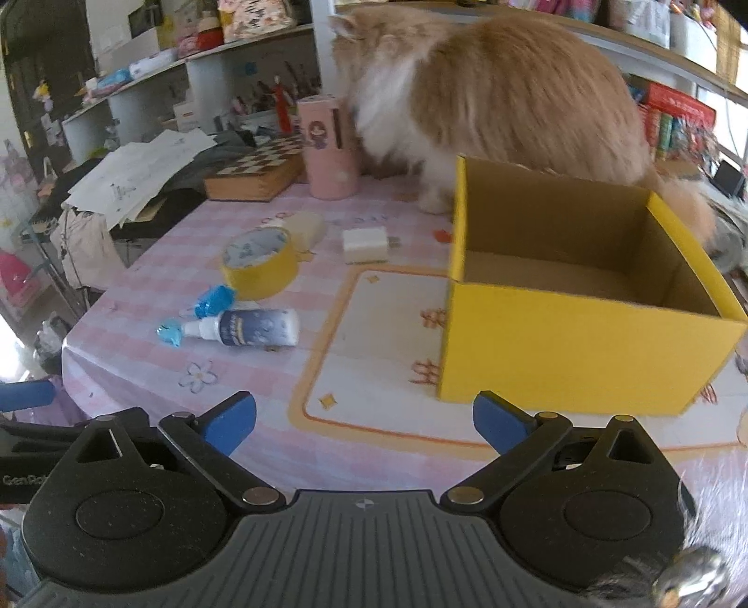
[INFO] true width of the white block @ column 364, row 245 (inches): 2
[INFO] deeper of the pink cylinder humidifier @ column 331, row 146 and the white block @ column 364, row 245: pink cylinder humidifier
